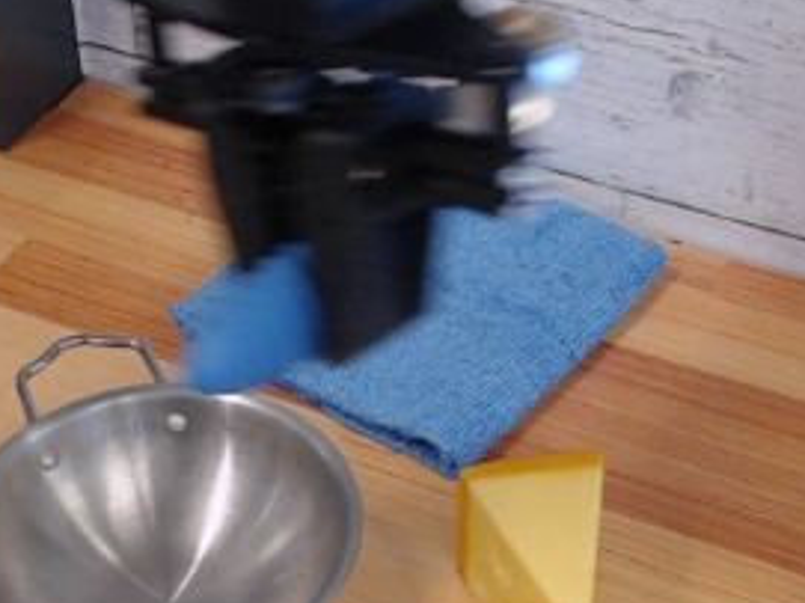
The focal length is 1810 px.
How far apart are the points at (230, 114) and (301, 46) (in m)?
0.027
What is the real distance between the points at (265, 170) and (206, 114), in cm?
1.6
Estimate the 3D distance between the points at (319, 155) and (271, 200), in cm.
2.7
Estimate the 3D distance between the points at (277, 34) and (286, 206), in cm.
4.1
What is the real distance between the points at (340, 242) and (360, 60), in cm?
3.6
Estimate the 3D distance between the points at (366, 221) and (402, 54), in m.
0.033
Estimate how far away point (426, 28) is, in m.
0.329
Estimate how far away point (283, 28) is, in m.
0.331
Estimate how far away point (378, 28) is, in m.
0.331
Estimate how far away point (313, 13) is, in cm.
32.3
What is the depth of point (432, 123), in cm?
33.7
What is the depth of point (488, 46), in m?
0.318
